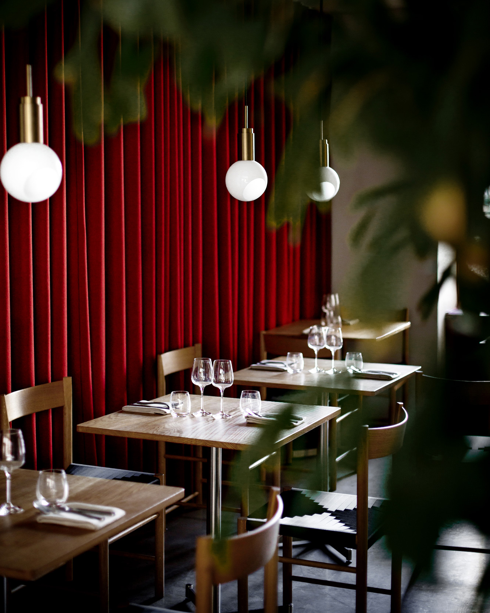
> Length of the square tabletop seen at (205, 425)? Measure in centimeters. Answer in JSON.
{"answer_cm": 90.0}
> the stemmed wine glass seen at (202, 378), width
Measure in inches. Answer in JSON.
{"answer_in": 3.2}
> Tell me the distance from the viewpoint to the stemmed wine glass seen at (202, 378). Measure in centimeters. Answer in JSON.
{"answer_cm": 402.1}
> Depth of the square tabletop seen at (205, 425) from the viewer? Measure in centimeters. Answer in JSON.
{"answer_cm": 370.9}
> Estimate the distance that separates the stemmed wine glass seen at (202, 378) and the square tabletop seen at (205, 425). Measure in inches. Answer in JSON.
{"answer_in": 13.5}
